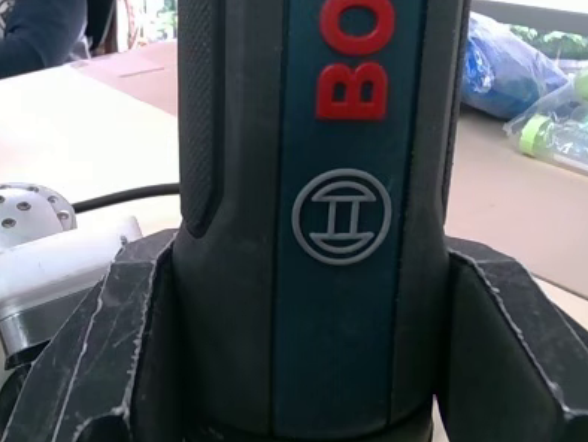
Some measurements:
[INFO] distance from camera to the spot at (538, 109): 51.9 centimetres.
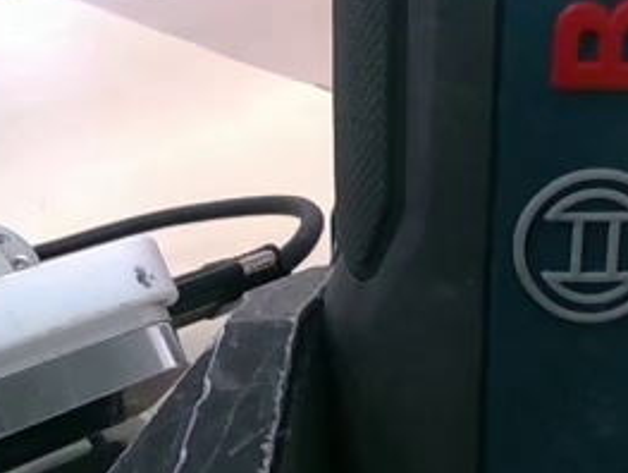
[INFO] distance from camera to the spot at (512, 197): 6.4 centimetres.
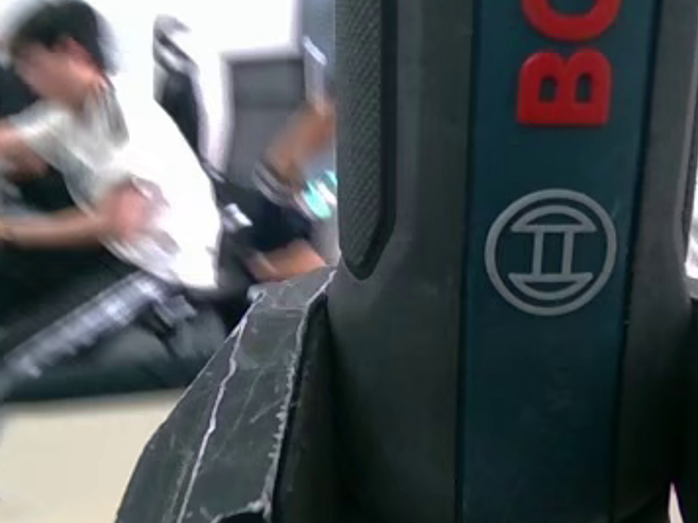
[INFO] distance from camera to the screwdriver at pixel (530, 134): 6.1 centimetres.
